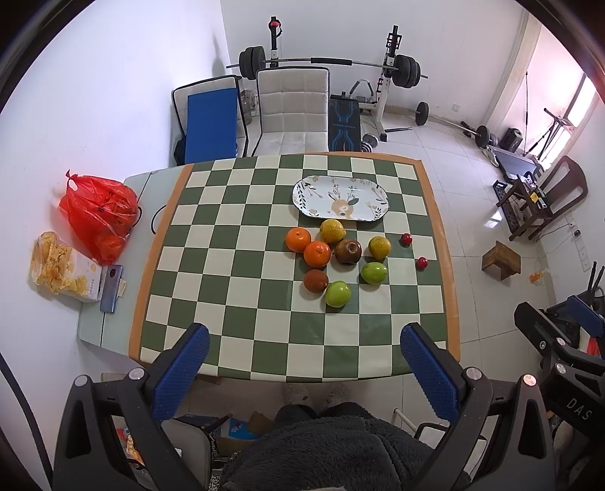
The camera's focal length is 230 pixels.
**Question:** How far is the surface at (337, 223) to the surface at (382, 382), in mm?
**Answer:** 957 millimetres

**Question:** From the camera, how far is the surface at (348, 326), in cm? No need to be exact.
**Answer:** 52 centimetres

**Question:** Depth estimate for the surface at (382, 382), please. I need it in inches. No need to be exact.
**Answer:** 41 inches

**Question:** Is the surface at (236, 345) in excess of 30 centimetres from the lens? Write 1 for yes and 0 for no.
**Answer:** 1

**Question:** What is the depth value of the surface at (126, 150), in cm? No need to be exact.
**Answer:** 73 centimetres

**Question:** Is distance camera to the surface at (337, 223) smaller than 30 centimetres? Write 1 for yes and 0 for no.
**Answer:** 0

